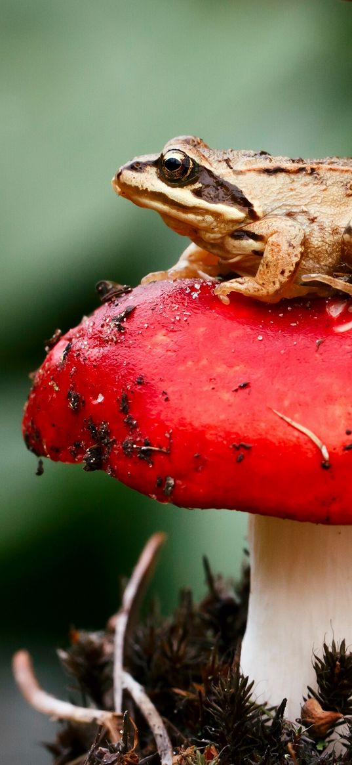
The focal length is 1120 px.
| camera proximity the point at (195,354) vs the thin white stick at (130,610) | the point at (195,354) |
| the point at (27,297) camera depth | 23.9 centimeters |
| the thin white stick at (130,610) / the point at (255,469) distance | 6.9 centimeters |
